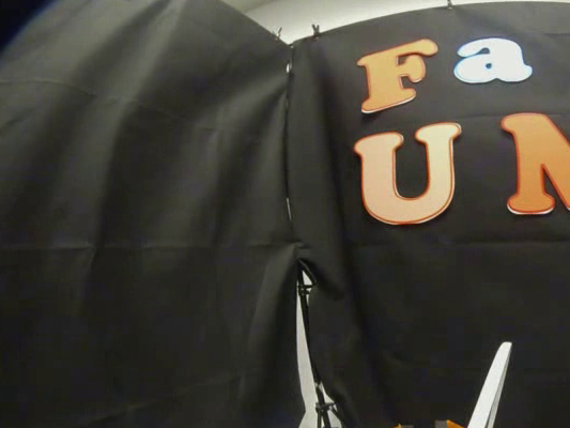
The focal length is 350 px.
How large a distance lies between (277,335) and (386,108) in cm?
93.6

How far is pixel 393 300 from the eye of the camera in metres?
1.032

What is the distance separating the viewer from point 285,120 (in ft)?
4.621

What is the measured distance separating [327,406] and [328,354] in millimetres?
234

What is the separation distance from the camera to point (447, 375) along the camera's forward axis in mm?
872

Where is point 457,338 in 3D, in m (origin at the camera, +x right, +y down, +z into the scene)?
(0.488, 0.413, 0.863)

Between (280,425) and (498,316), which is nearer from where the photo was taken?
(498,316)

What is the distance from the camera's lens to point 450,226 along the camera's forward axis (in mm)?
917

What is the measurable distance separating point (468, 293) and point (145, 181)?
95.4cm

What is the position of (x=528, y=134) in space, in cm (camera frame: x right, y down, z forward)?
(64.5, -30.1, 80.1)

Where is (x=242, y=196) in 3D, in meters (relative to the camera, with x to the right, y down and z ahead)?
(-0.141, -0.068, 1.137)

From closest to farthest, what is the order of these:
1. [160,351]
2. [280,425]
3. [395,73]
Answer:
[160,351]
[280,425]
[395,73]

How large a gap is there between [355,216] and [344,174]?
0.179 metres

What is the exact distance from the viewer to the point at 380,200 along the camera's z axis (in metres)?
1.083

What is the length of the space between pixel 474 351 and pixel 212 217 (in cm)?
89.0

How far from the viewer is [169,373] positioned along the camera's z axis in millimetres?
758

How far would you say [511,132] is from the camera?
83.7 centimetres

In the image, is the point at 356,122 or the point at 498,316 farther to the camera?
the point at 356,122

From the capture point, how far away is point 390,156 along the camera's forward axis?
1.087 m

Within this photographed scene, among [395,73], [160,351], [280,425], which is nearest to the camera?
[160,351]

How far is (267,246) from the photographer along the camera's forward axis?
1.165 metres

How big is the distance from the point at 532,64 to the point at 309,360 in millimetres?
1406

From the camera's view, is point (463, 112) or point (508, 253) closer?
point (508, 253)
